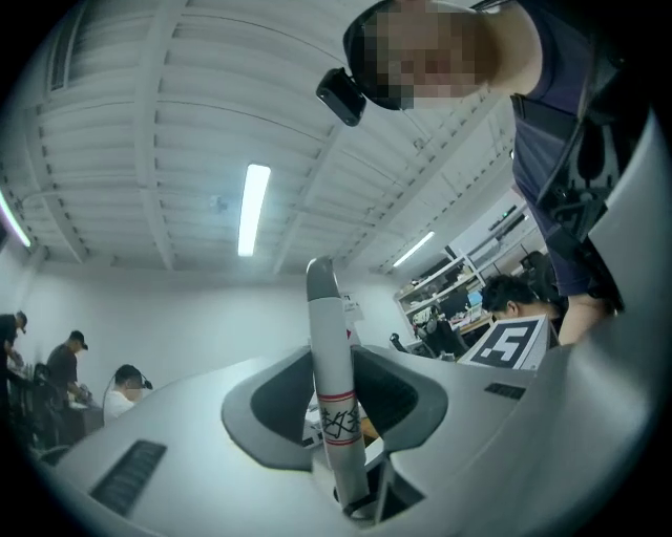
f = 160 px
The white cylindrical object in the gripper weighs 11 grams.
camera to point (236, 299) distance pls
Around 7.1 ft.
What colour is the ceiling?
White
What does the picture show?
A fisheye view from a gripper holding a white cylindrical object with a grey end, in a workshop where several people are working.
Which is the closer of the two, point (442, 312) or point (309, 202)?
Point (309, 202) is nearer the lens.
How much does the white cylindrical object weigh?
11 grams
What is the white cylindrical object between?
It is between the two dark-padded jaws of the gripper.
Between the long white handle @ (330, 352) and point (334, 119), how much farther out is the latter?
Looks like 3.7 ft.
